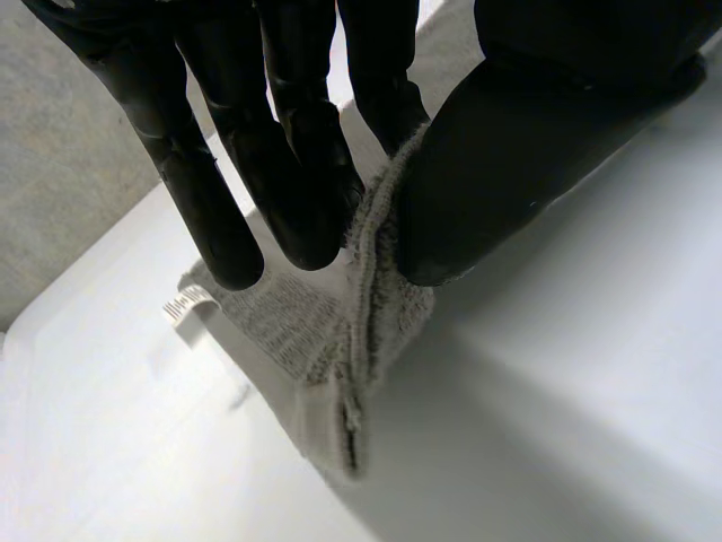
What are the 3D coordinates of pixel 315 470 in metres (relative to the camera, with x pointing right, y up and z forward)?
(-0.025, -0.105, 0.236)

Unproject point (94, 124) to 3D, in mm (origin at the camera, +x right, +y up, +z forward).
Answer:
(-401, 225, 657)

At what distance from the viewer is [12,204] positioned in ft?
2.089

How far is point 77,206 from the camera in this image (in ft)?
2.228

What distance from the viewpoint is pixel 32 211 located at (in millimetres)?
652

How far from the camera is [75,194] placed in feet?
2.208

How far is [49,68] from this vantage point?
608 mm

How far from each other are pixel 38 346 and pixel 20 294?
177 mm

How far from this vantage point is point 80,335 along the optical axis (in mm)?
510

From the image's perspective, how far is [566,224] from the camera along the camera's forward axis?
10.12 inches

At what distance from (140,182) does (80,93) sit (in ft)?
0.480

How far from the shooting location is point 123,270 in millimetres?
572

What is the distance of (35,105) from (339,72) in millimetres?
428

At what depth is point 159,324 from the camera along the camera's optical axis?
0.430m

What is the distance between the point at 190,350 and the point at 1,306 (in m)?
0.500

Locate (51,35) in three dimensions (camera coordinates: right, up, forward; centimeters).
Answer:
(-42.4, 32.6, 59.9)

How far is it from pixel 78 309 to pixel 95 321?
0.069 m
